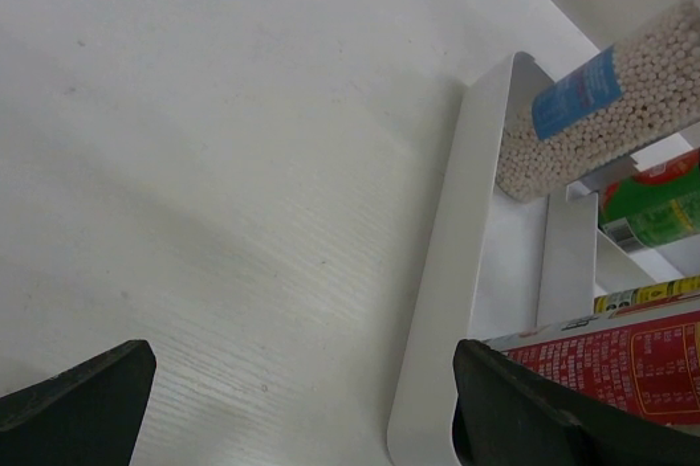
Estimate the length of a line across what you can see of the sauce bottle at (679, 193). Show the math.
Real size: about 4.9 cm
Endpoints: (670, 161), (692, 234)
Size in the image = sqrt((692 - 670)^2 + (234 - 161)^2) = 76 px
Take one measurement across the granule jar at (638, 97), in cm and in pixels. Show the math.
Real size: about 5.6 cm
Endpoints: (606, 49), (664, 136)
Size in the image = sqrt((664 - 606)^2 + (136 - 49)^2) = 105 px
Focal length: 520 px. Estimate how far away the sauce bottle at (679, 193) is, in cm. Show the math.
Distance = focal length * real size / size in the image = 520 * 4.9 / 76 = 33.5 cm
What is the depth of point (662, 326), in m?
0.175
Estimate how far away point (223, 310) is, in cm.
21.7
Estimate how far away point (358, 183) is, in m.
0.278
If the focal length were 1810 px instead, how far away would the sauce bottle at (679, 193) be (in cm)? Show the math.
Distance = focal length * real size / size in the image = 1810 * 4.9 / 76 = 116.7 cm
